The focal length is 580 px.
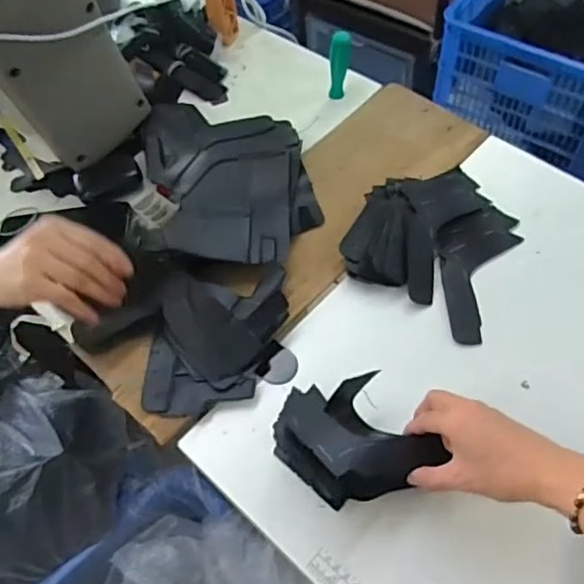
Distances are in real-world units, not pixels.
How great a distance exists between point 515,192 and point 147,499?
0.59m

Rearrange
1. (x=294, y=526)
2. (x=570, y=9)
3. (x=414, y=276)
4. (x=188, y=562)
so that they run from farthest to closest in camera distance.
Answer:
(x=570, y=9), (x=188, y=562), (x=414, y=276), (x=294, y=526)

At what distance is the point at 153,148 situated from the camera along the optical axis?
2.465ft

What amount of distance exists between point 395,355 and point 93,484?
0.38 meters

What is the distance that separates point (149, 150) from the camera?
749mm

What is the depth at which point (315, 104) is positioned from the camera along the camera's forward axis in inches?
32.84

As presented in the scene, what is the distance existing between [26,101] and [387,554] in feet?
1.94

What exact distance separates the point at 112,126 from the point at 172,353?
343mm

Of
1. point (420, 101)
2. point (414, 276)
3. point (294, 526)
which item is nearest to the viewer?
point (294, 526)

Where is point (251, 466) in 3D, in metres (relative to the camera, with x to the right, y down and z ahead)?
(-0.038, 0.165, 0.548)

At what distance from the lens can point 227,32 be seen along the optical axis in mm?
901

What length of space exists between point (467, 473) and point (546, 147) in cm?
116.1

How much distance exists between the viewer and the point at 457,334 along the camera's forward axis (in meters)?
0.61

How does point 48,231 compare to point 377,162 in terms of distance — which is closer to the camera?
point 48,231

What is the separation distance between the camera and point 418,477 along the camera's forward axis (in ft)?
1.56

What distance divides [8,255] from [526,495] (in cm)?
46.7

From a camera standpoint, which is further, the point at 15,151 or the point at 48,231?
the point at 15,151

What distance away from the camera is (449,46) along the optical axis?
4.382 feet

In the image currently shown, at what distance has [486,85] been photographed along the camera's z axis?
1.37m

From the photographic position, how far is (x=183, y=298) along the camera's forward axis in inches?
23.35

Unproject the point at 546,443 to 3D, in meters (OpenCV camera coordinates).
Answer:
(0.181, 0.108, 0.414)

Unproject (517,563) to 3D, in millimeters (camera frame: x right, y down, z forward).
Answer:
(190, 229, 489)

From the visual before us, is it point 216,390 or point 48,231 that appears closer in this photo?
point 48,231
